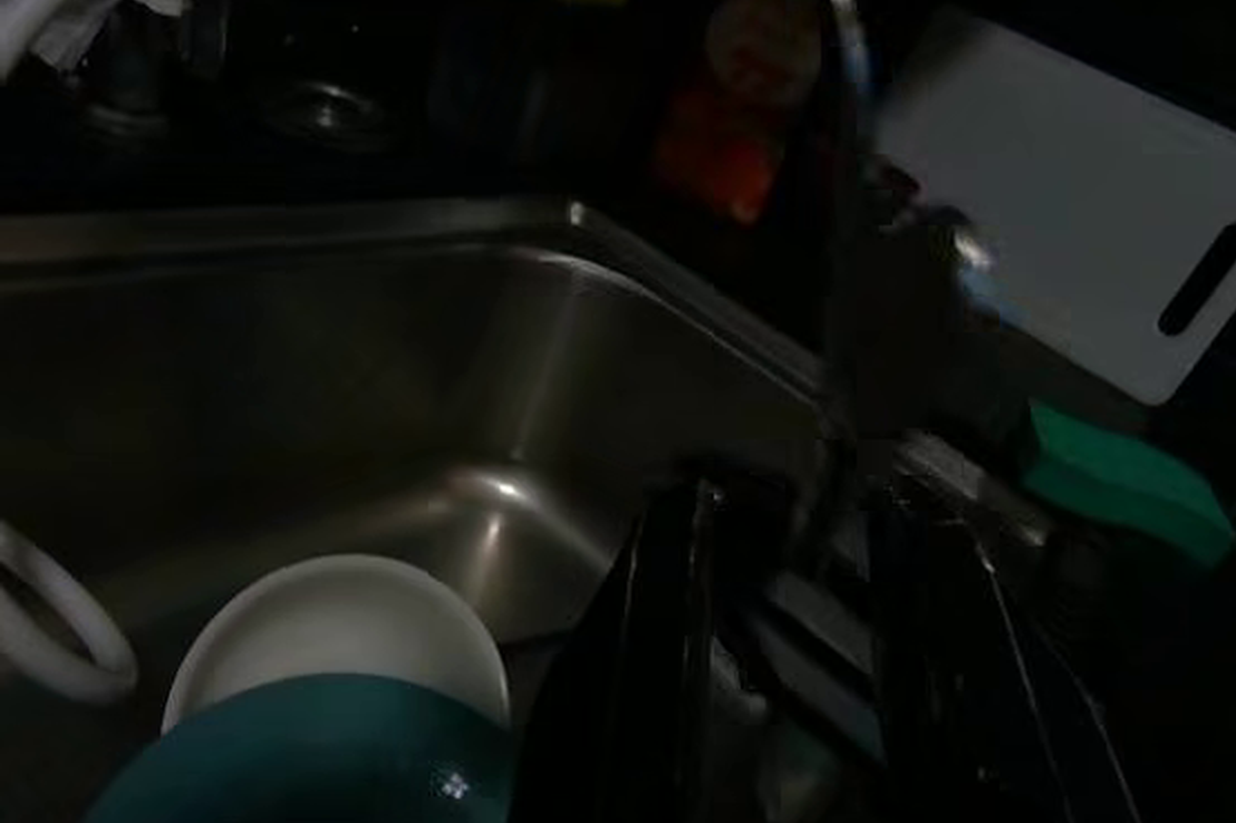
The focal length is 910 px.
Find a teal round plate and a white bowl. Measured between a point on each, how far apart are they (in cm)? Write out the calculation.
Teal round plate: at (268, 808), depth ≈ 36.1 cm
White bowl: at (335, 636), depth ≈ 42.2 cm
Offset in the image plane ≈ 5.3 cm
Depth offset = 42.2 - 36.1 = 6.1 cm
Straight-line distance = sqrt(offset in the image plane^2 + depth offset^2) = sqrt(5.3^2 + 6.1^2) = 8.1 cm
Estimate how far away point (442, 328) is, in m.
0.52
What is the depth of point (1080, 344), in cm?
69.1
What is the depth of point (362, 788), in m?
0.39
